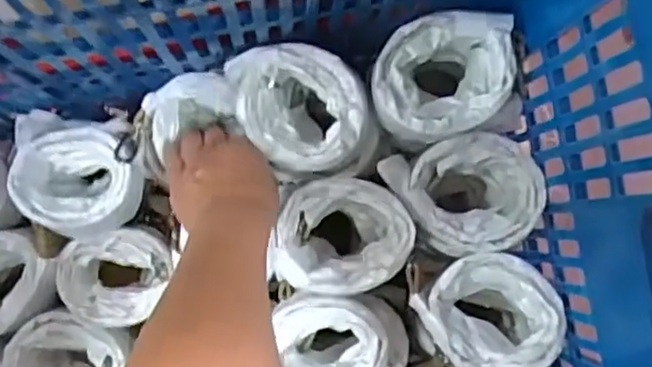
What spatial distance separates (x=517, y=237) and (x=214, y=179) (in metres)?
0.23

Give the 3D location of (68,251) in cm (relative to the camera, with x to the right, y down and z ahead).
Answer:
(-22.5, 5.9, 59.0)

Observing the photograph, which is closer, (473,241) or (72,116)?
(473,241)

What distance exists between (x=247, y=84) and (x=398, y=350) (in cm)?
24.6

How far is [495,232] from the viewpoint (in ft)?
1.68

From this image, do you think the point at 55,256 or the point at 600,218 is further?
the point at 55,256

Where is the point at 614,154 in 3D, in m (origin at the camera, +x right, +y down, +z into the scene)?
(0.175, -0.017, 0.408)

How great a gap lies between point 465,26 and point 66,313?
410 millimetres

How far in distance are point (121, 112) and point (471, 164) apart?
327 millimetres

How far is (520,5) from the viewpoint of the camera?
49.8cm

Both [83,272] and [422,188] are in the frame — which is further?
[83,272]

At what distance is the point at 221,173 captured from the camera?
0.48 metres

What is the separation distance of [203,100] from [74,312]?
0.707 feet

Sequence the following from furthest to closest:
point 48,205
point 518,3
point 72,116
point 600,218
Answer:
1. point 72,116
2. point 48,205
3. point 518,3
4. point 600,218

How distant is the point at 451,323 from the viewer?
0.51 meters

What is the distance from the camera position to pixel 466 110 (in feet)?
1.57

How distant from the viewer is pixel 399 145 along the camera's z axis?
0.55 m

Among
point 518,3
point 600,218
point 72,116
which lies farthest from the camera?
point 72,116

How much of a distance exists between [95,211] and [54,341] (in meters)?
0.13

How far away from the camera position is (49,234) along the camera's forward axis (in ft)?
1.91

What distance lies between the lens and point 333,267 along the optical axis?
0.51 metres

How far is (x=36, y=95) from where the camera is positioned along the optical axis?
1.806ft

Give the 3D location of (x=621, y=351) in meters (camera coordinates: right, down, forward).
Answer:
(0.195, 0.111, 0.445)
